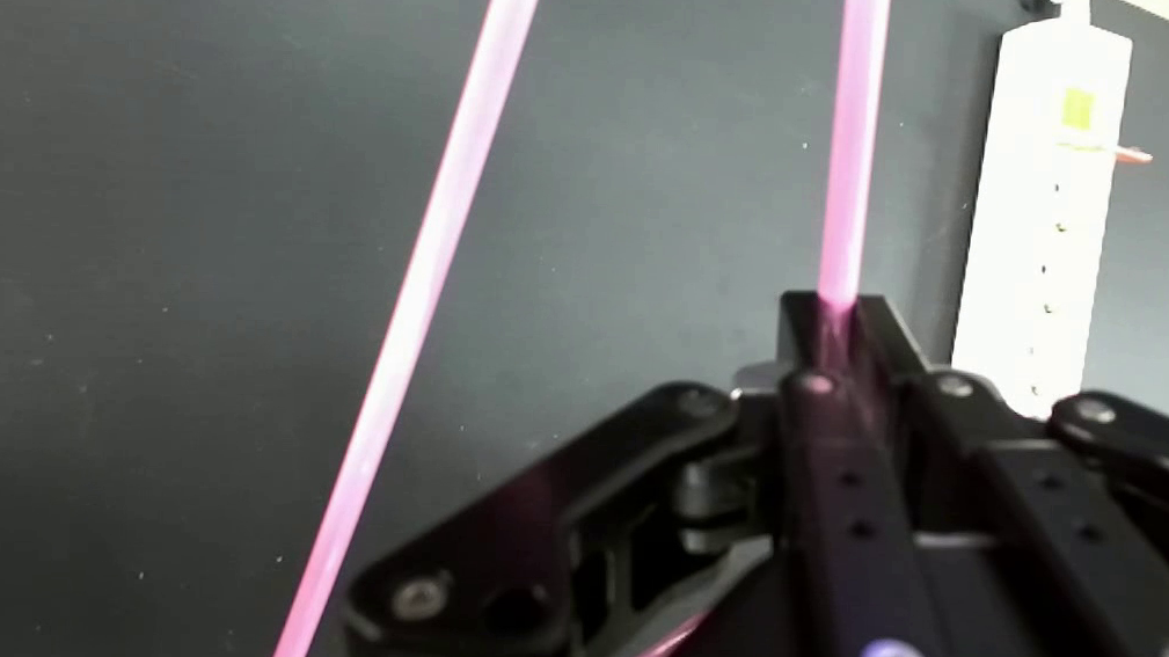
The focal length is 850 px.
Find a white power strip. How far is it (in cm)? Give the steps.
Pixel: (1065, 59)
Edge pixels: (975, 206), (1104, 226)
Size in pixels = √((1104 - 975)² + (226 - 206)²) = 131 px
Actual size ≈ 6.4 cm
Distance = focal length × actual size / size in pixels = 850 × 6.4 / 131 = 41.5 cm
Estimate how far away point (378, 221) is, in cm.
33.5
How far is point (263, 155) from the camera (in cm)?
31.9
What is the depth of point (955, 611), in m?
0.085
